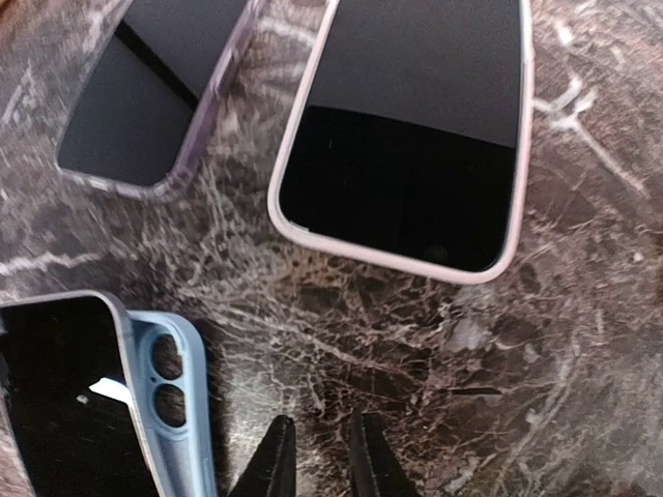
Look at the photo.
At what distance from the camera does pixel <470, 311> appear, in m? 0.104 m
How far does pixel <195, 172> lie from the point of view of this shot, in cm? 11.9 cm
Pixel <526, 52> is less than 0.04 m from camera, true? No
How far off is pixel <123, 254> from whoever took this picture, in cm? 12.0 cm
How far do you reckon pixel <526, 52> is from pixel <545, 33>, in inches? 1.3 in
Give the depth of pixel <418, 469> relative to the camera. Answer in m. 0.098 m
